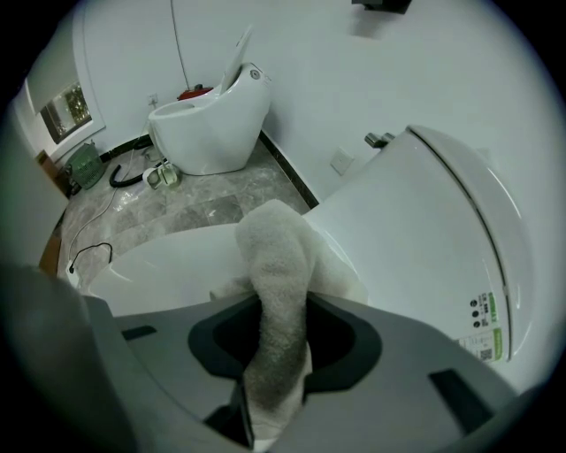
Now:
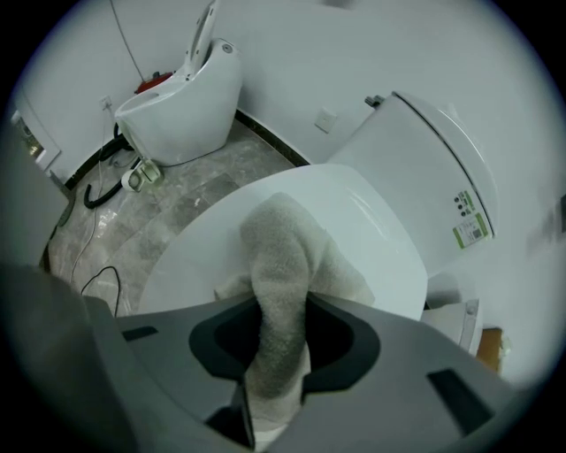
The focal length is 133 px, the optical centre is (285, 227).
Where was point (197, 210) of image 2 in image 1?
[195, 223]
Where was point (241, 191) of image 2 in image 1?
[162, 239]
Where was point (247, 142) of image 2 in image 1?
[266, 169]
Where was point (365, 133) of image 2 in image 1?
[359, 184]
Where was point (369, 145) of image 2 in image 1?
[361, 202]
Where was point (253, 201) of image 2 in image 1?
[166, 253]
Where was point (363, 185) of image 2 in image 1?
hidden
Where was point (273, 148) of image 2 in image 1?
[290, 180]
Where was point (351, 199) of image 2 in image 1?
hidden
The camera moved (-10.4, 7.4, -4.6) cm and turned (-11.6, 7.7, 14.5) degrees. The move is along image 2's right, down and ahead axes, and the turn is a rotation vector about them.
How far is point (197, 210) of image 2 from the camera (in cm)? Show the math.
Same point in image 1: (195, 223)
Lens distortion: too large to triangulate
Estimated depth: about 57.5 cm
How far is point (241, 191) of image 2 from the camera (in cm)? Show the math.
Same point in image 1: (162, 239)
Lens distortion: too large to triangulate
Estimated depth: about 15.6 cm
